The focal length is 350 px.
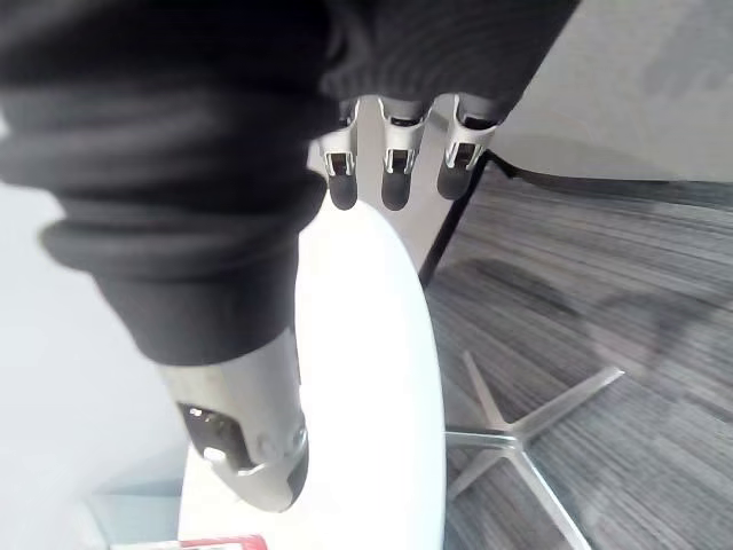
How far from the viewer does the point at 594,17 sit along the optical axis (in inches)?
10.55

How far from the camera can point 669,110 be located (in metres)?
0.335

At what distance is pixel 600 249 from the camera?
26.20 inches

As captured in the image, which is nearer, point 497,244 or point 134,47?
point 134,47

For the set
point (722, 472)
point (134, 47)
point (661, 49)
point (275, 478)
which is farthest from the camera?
point (722, 472)

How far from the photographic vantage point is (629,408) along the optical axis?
56.3 centimetres

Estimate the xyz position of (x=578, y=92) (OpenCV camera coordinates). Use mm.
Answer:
(232, -200, 360)

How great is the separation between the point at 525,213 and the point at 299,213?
0.883 m

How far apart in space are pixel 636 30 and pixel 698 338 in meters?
0.477

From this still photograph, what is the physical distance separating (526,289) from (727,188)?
0.351 m

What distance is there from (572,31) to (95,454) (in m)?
1.141

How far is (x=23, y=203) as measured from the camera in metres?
0.617

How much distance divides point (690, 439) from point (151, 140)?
28.32 inches

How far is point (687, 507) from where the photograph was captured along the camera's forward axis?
1.549 ft

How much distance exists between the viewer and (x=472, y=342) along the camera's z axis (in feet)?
2.780

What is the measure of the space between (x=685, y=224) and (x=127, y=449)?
4.078 ft

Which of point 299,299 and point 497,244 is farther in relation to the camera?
point 497,244

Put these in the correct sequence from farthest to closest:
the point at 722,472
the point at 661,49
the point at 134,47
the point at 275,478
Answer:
the point at 722,472, the point at 661,49, the point at 275,478, the point at 134,47

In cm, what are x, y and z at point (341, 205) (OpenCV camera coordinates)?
(-0.6, -3.7, 16.2)

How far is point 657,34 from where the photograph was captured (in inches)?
10.26

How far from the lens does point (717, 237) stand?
52.4 cm

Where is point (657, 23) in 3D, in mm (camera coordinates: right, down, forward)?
(225, -194, 251)

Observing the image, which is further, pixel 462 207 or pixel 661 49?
pixel 462 207
